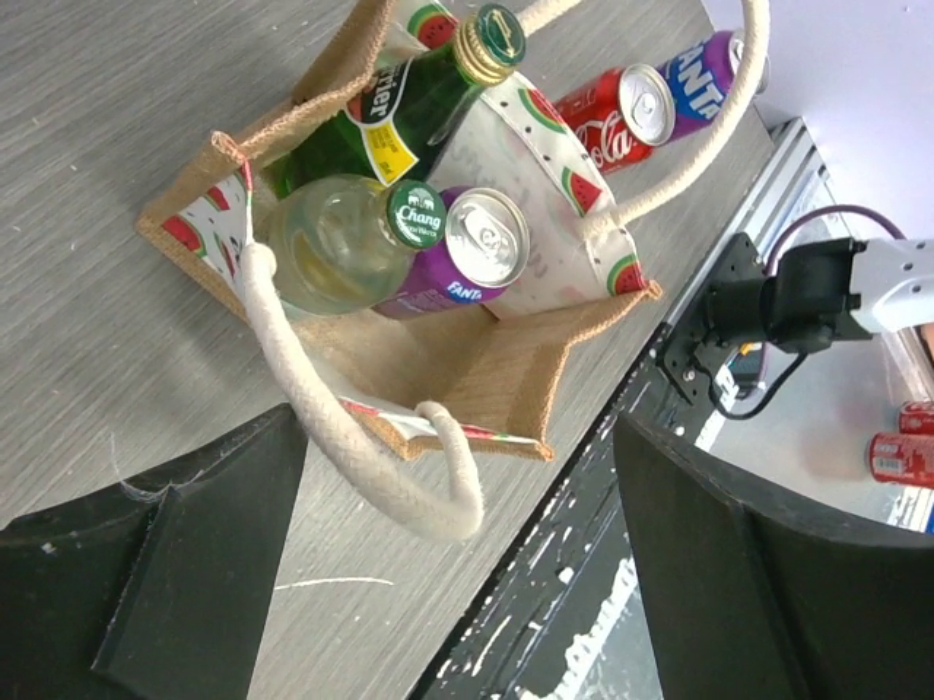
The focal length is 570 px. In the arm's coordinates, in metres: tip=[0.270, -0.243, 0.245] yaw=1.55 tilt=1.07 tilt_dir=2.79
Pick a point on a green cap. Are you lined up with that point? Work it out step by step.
Green cap: at (416, 212)
Spot straight below the gripper: (268, 409)
Error right in the picture ≈ 0.016 m
Error up in the picture ≈ 0.077 m
Picture right, in the arm's axes = (cos(yaw), sin(yaw)) = (cos(1.55), sin(1.55)) = (0.021, 1.000)
Picture up, in the arm's axes = (-sin(yaw), cos(yaw)) = (-1.000, 0.021)
Move = error right × picture right + error up × picture up = 0.016 × (0.021, 1.000) + 0.077 × (-1.000, 0.021) = (-0.077, 0.018) m
New position = tip + move = (0.270, -0.243) + (-0.077, 0.018) = (0.193, -0.225) m
Length of the move = √((-0.077)² + 0.018²) = 0.079 m
Lined up (within 0.02 m)? 0.079 ≥ 0.02, so no
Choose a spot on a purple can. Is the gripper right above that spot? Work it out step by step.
Purple can: at (482, 255)
Spot straight below the gripper: (268, 409)
Error right in the picture ≈ 0.081 m
Error up in the picture ≈ 0.083 m
Picture right, in the arm's axes = (cos(yaw), sin(yaw)) = (cos(1.55), sin(1.55)) = (0.021, 1.000)
Picture up, in the arm's axes = (-sin(yaw), cos(yaw)) = (-1.000, 0.021)
Move = error right × picture right + error up × picture up = 0.081 × (0.021, 1.000) + 0.083 × (-1.000, 0.021) = (-0.081, 0.083) m
New position = tip + move = (0.270, -0.243) + (-0.081, 0.083) = (0.189, -0.160) m
Length of the move = √((-0.081)² + 0.083²) = 0.116 m
Lined up (within 0.02 m)? 0.116 ≥ 0.02, so no
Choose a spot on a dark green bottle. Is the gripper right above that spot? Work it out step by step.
Dark green bottle: at (390, 134)
Spot straight below the gripper: (268, 409)
Error right in the picture ≈ 0.022 m
Error up in the picture ≈ 0.128 m
Picture right, in the arm's axes = (cos(yaw), sin(yaw)) = (cos(1.55), sin(1.55)) = (0.021, 1.000)
Picture up, in the arm's axes = (-sin(yaw), cos(yaw)) = (-1.000, 0.021)
Move = error right × picture right + error up × picture up = 0.022 × (0.021, 1.000) + 0.128 × (-1.000, 0.021) = (-0.128, 0.025) m
New position = tip + move = (0.270, -0.243) + (-0.128, 0.025) = (0.142, -0.218) m
Length of the move = √((-0.128)² + 0.025²) = 0.130 m
Lined up (within 0.02 m)? 0.130 ≥ 0.02, so no
